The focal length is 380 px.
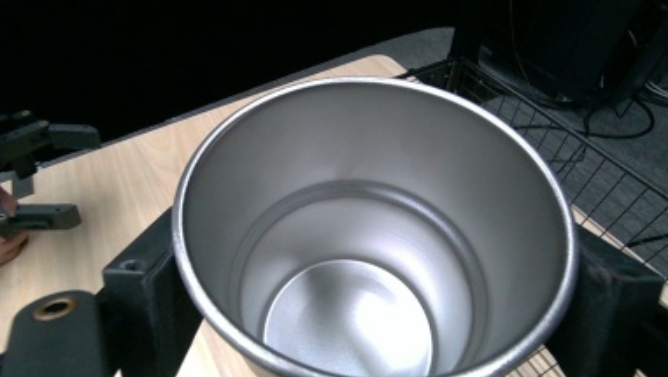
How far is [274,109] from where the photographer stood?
0.280 ft

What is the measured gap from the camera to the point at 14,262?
364 millimetres

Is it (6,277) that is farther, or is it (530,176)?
(6,277)

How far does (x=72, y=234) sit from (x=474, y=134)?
1.418ft

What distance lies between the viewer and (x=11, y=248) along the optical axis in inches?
13.97

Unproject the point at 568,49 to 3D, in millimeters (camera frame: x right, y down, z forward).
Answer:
(847, -501, 1399)

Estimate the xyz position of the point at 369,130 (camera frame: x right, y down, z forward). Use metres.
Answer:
(0.008, -0.014, 0.094)

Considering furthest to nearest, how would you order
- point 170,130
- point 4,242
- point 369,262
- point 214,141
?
point 170,130 > point 4,242 > point 369,262 > point 214,141

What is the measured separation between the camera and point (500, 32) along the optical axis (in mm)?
1572

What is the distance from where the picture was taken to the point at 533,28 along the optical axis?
4.763ft

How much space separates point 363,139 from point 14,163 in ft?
1.252

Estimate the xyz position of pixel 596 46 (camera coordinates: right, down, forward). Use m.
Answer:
(0.896, -0.485, 1.324)

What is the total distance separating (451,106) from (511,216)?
0.027 m

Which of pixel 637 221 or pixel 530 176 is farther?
pixel 637 221

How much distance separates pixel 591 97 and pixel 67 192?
170.5 centimetres

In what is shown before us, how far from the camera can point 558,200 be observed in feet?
0.235

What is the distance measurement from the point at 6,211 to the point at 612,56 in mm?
1696

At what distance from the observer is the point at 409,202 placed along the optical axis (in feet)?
0.348

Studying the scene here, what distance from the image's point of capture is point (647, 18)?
4.383 feet

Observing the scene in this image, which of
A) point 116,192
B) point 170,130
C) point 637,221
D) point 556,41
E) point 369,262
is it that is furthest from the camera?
point 556,41

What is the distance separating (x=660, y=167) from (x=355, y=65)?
4.370ft

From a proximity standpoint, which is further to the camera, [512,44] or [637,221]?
[512,44]

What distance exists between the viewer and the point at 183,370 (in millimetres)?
301
